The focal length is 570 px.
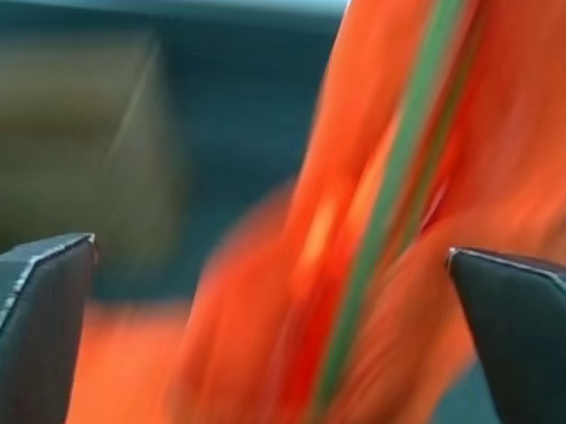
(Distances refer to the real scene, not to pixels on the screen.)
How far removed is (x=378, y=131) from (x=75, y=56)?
85.3 cm

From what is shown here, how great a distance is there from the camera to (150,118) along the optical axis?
2.870 ft

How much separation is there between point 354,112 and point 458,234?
0.104 ft

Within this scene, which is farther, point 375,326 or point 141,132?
point 141,132

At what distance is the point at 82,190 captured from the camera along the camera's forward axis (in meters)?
0.84

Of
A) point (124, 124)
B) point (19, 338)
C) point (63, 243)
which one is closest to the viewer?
point (19, 338)

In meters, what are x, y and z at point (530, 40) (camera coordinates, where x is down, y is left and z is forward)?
(-0.033, -0.047, 0.113)

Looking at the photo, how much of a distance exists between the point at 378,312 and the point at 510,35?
5.8 centimetres

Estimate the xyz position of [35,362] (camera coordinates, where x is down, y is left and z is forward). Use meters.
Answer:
(0.019, 0.032, 0.070)

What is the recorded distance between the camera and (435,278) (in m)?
0.11

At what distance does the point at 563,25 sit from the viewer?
113mm

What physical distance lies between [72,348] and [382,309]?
0.06m

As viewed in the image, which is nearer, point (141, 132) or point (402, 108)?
point (402, 108)

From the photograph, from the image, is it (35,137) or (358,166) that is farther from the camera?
(35,137)

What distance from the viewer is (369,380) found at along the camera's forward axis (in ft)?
0.35

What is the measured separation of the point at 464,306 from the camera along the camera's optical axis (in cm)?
10.1

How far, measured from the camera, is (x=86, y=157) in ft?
2.69

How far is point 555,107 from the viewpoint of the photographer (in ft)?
0.39

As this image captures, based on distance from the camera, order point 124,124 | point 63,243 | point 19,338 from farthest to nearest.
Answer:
1. point 124,124
2. point 63,243
3. point 19,338

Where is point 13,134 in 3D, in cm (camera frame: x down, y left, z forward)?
(-11.7, 40.4, 81.8)

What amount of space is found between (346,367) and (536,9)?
76 millimetres

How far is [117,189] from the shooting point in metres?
0.85

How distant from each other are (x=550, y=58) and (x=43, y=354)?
105 millimetres
